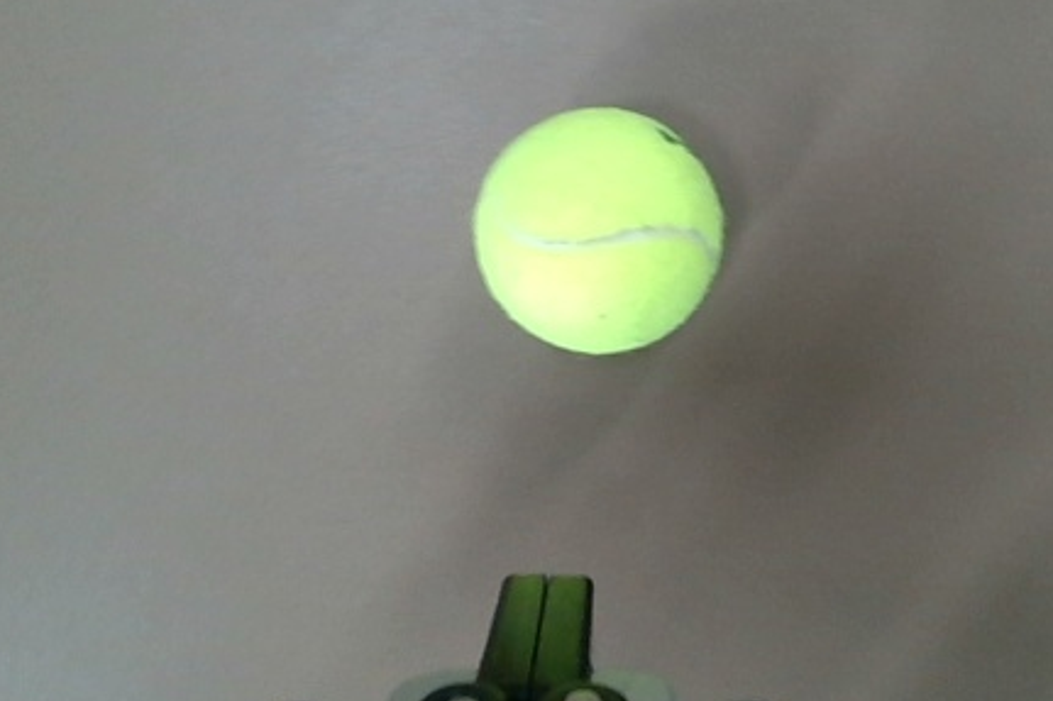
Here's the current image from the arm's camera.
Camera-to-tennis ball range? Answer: 0.224 metres
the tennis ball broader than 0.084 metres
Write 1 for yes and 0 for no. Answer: 0
